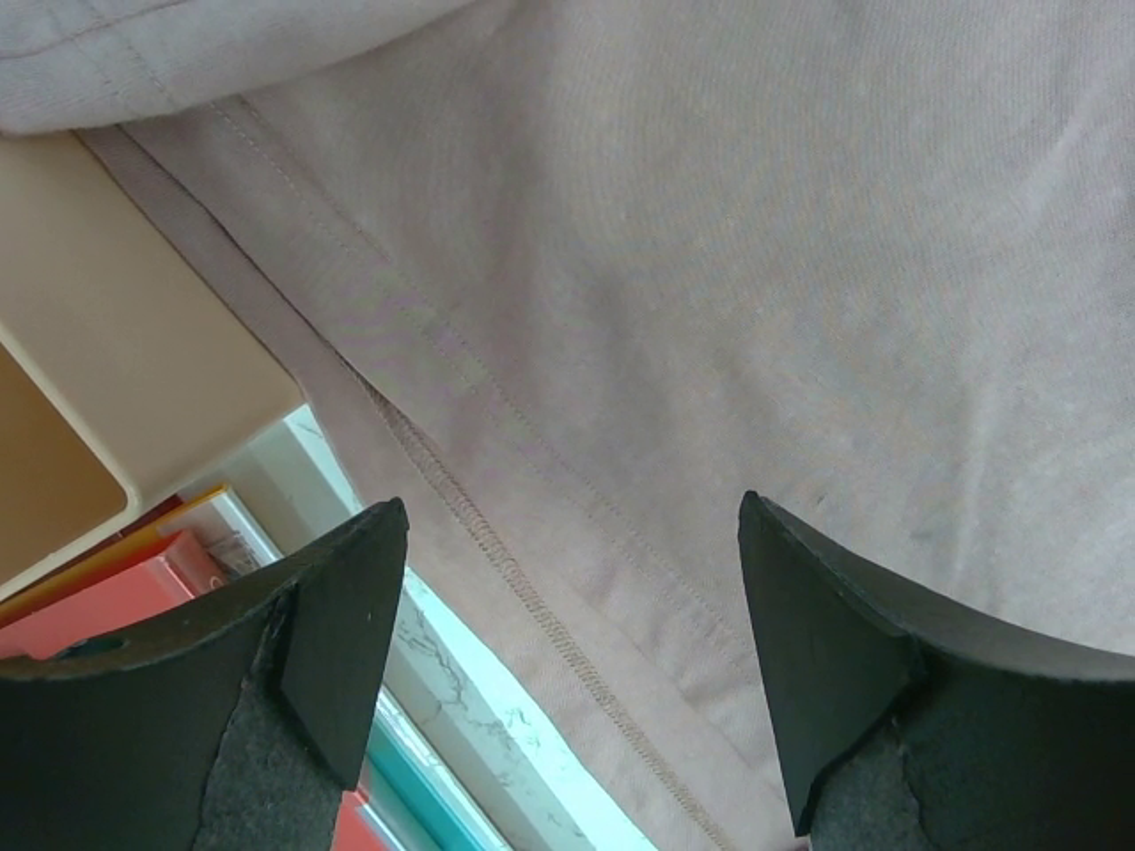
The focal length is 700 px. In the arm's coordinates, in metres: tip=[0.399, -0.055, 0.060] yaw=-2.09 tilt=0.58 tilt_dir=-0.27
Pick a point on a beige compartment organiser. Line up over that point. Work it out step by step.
Beige compartment organiser: at (135, 382)
Spot straight below the gripper: (598, 442)
Gap right in the picture ≈ -0.072 m
Gap up in the picture ≈ 0.035 m
Picture right, in the arm's axes = (cos(yaw), sin(yaw)) = (cos(-2.09), sin(-2.09)) = (-0.496, -0.868)
Picture up, in the arm's axes = (-sin(yaw), cos(yaw)) = (0.868, -0.496)
Move = gap right × picture right + gap up × picture up = -0.072 × (-0.496, -0.868) + 0.035 × (0.868, -0.496) = (0.066, 0.045) m
New position = tip + move = (0.399, -0.055) + (0.066, 0.045) = (0.465, -0.010) m
Distance to move = √(0.066² + 0.045²) = 0.080 m
Already lined up (within 0.02 m)? 0.080 ≥ 0.02, so no
